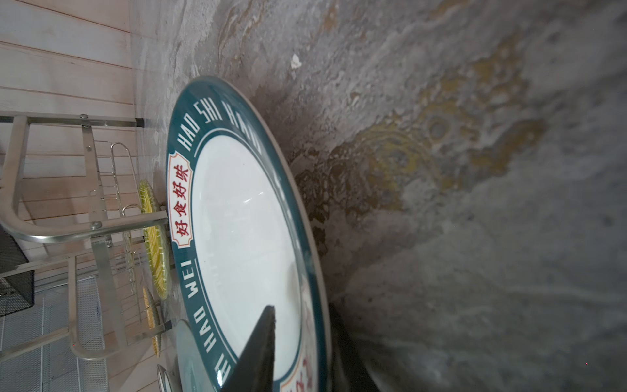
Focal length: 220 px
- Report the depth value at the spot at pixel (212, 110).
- around 11.9 cm
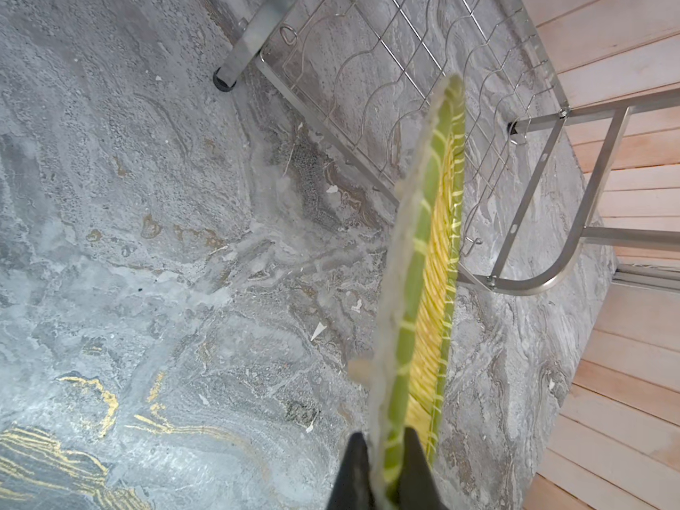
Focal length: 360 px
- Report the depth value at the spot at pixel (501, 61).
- around 46.0 cm
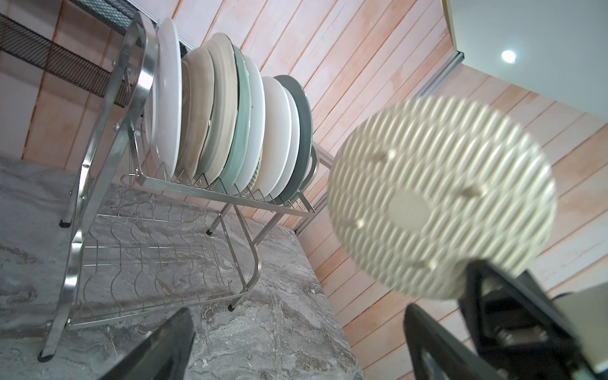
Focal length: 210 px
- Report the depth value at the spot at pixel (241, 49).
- around 53.2 cm
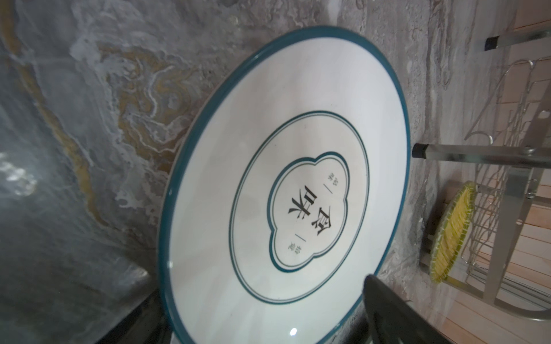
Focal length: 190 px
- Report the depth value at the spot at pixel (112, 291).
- around 8.5 cm
